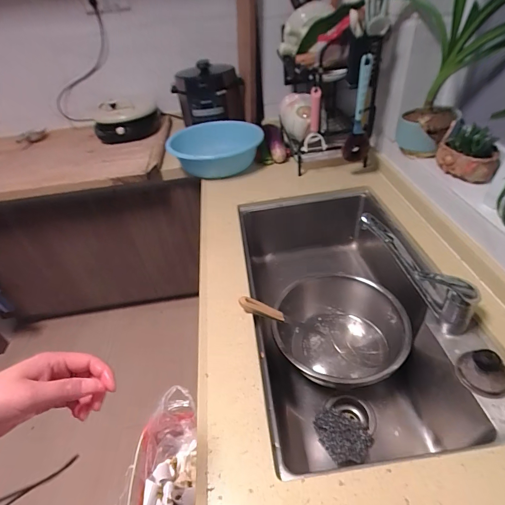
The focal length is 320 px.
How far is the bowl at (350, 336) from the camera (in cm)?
79.7
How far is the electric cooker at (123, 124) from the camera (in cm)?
139.8
